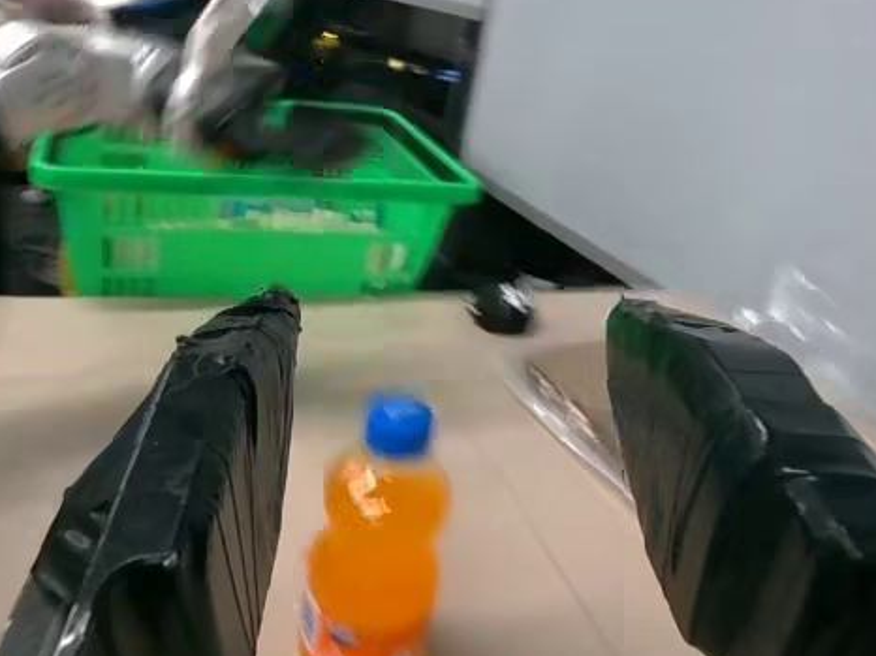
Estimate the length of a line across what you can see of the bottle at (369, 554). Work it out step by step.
Physical size ≈ 5.7 cm
Edges: (310, 546), (438, 565)
Size in the image = √((438 - 310)² + (565 - 546)²) = 129 px
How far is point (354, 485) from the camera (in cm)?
30.3
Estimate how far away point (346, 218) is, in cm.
71.2
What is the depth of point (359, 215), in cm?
71.4
